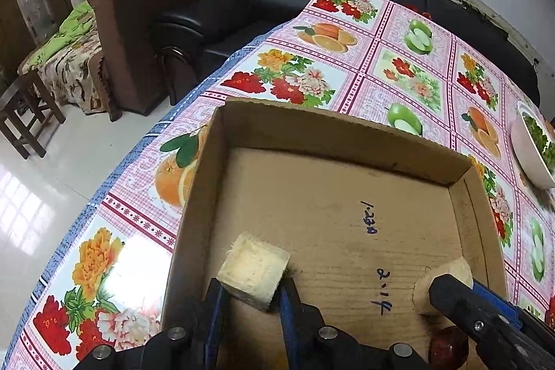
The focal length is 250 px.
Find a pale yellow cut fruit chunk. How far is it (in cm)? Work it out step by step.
Position in the image: (251, 272)
Opposite edges: (226, 258), (278, 283)
Size in pixels = sqrt((278 - 226)**2 + (283 - 258)**2) = 58 px
Physical size ~ 2.5 cm
Distance from the camera = focal length * physical size / size in pixels = 250 * 2.5 / 58 = 10.8 cm
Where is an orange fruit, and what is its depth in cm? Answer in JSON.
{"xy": [167, 175], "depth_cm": 15.9}
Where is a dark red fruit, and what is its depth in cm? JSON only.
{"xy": [450, 345], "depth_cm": 9.7}
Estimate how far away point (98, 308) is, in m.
0.120
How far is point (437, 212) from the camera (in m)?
0.156
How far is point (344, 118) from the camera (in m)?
0.138
